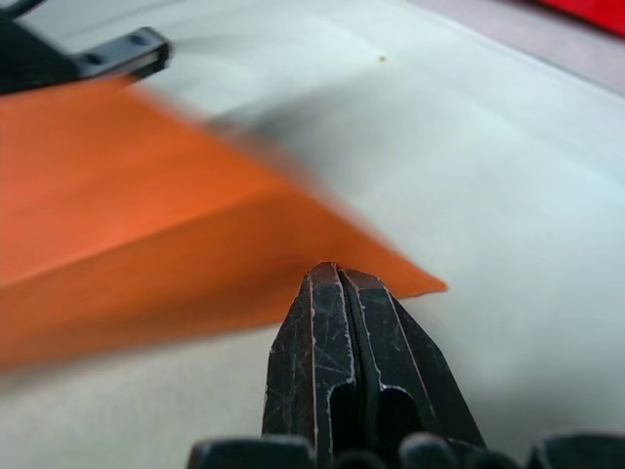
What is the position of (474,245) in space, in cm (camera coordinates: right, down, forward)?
(5.2, 0.5, 12.3)

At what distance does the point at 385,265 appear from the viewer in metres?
0.106

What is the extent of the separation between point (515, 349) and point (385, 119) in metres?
0.104

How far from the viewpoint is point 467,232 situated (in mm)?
127

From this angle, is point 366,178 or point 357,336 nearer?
point 357,336

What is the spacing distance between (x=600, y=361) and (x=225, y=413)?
0.100 metres

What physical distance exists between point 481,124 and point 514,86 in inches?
1.28

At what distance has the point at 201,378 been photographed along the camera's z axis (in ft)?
0.327

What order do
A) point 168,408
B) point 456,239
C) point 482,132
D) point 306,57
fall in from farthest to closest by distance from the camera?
point 306,57, point 482,132, point 456,239, point 168,408

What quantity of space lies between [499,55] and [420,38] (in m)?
0.041

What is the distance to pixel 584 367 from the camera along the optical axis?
3.97 inches

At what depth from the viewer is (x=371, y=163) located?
5.88 inches

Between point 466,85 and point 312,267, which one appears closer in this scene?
point 312,267

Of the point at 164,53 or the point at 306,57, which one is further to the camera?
the point at 306,57

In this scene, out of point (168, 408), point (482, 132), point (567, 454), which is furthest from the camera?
point (482, 132)

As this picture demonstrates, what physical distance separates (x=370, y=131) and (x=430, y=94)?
0.038m

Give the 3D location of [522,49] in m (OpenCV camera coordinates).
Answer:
(0.104, -0.090, 0.187)

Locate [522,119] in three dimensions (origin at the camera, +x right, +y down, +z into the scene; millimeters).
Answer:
(89, -47, 160)

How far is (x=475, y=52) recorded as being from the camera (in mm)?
189

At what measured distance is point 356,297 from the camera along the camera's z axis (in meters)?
0.076

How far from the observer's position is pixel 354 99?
175 mm

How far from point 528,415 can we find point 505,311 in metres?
0.028

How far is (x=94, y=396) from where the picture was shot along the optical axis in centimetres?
10.0
